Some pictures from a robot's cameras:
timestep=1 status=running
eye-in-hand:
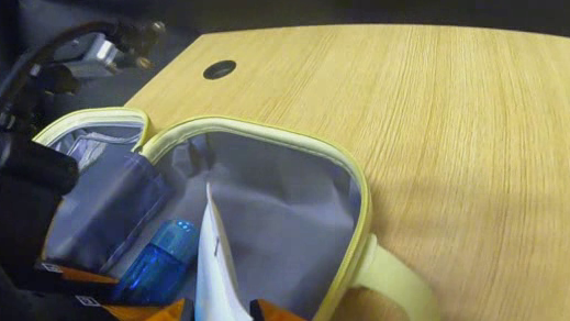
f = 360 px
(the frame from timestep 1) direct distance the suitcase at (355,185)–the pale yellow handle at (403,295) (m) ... 0.093
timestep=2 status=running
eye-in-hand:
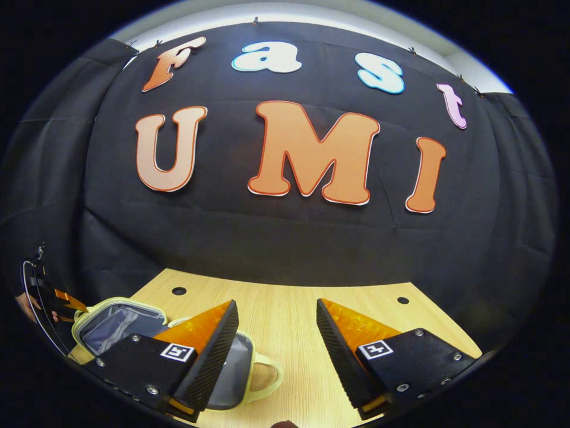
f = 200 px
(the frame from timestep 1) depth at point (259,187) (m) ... 0.309
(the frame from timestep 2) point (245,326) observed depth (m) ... 0.438
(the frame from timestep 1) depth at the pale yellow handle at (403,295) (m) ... 0.217
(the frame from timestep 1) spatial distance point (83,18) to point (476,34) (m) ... 0.728
